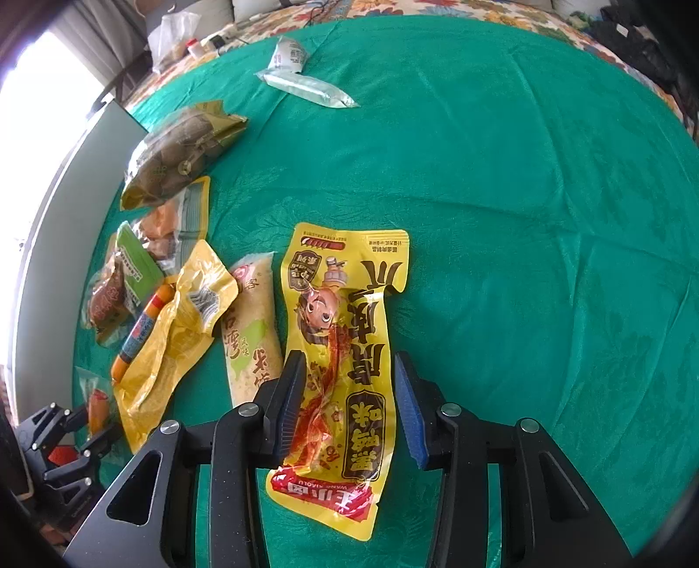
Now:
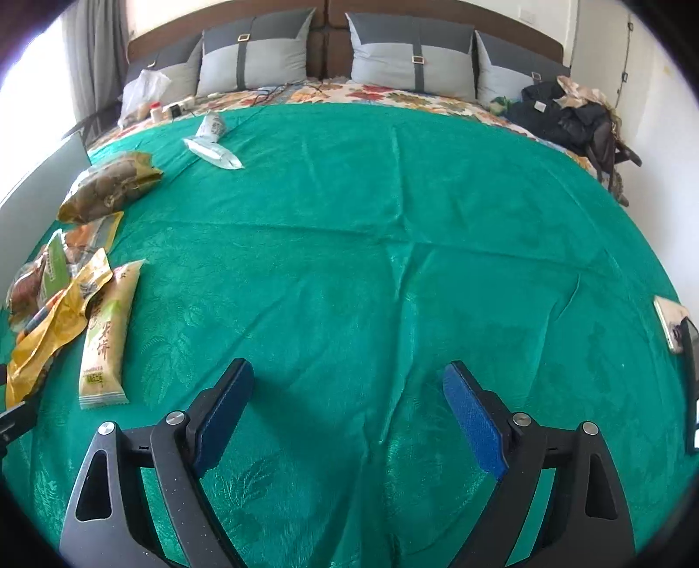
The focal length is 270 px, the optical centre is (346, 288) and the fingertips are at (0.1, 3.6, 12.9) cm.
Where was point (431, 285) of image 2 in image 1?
[595, 290]
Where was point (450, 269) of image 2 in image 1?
[609, 270]
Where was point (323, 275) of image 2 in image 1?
[506, 274]
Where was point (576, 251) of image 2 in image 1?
[689, 247]
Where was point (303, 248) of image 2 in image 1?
[480, 233]
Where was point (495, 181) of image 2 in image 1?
[626, 143]
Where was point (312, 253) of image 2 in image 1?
[491, 242]
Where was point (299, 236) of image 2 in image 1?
[470, 216]
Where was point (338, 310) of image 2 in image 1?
[525, 319]
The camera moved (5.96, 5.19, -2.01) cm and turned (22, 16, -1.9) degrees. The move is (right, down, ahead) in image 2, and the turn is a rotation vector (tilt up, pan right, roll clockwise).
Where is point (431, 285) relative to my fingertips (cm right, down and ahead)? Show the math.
Same point in image 1: (595, 290)
Lens distortion: noticeable, but triangulation still works here
Without the rotation = (595, 290) rotated by (-22, -16, 1.9) degrees = (492, 396)
Disparity in y = 396 - 285 = 111 px
Pixels from centre = 396 - 288 = 108 px
Depth = (focal length * move down - pixels from centre * move ahead) / disparity = (270 * 5.19 - 108 * (-2.01)) / 111 = (1401.3 - (-217.08)) / 111 = 1618.38 / 111 = 14.6 cm
Right of the camera ~ 4.8 cm
Down from the camera ~ -0.2 cm
From the fingertips = (right, down, depth) - fingertips = (4.8, -0.2, 14.6) - (0.1, 3.6, 12.9) = (4.7, -3.8, 1.7) cm
Would closing now pinch that exact spot? no
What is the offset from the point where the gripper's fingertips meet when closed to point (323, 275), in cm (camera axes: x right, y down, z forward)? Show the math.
Same point in image 1: (506, 274)
Lens distortion: noticeable, but triangulation still works here
Without the rotation = (506, 274) rotated by (-22, -16, 1.9) degrees = (420, 381)
Disparity in y = 381 - 275 = 106 px
Pixels from centre = 381 - 288 = 93 px
Depth = (focal length * move down - pixels from centre * move ahead) / disparity = (270 * 5.19 - 93 * (-2.01)) / 106 = (1401.3 - (-186.93)) / 106 = 1588.23 / 106 = 15.0 cm
Right of the camera = (x - centre x) * depth / focal length = (323 - 346) * 15.0 / 270 = -1.3 cm
Down from the camera = (y - centre y) * depth / focal length = (275 - 288) * 15.0 / 270 = -0.7 cm
From the fingertips = (right, down, depth) - fingertips = (-1.3, -0.7, 15.0) - (0.1, 3.6, 12.9) = (-1.4, -4.3, 2.1) cm
Would closing now pinch that exact spot? no
